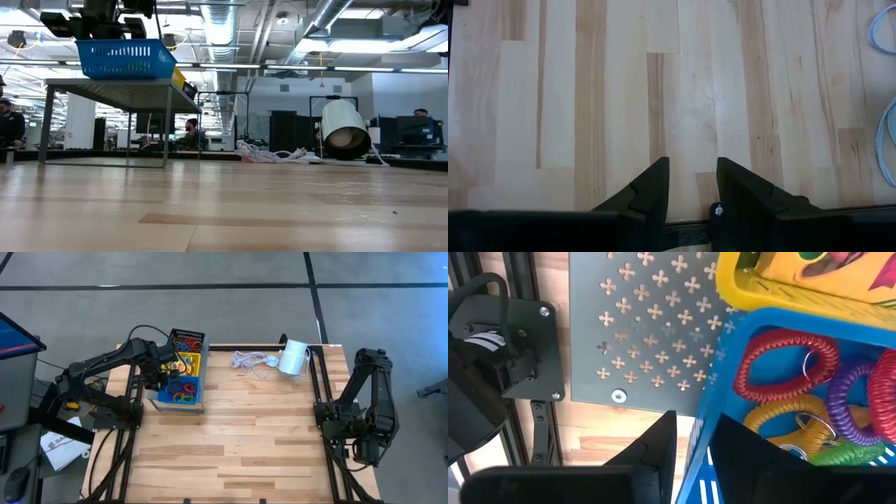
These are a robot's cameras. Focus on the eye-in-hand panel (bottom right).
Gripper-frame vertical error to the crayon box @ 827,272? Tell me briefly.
Roughly 6.4 centimeters up.

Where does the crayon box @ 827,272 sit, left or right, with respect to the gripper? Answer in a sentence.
It's right for the crayon box @ 827,272.

